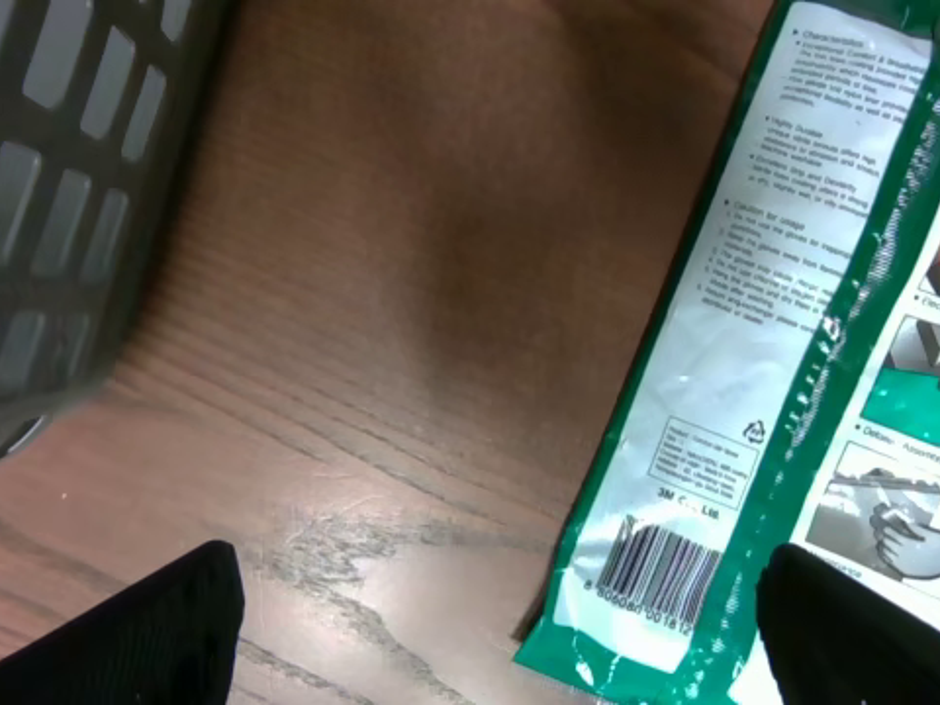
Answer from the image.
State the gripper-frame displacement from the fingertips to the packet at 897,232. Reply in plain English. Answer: Move 13.7 centimetres to the right, 1.5 centimetres up and 14.1 centimetres forward.
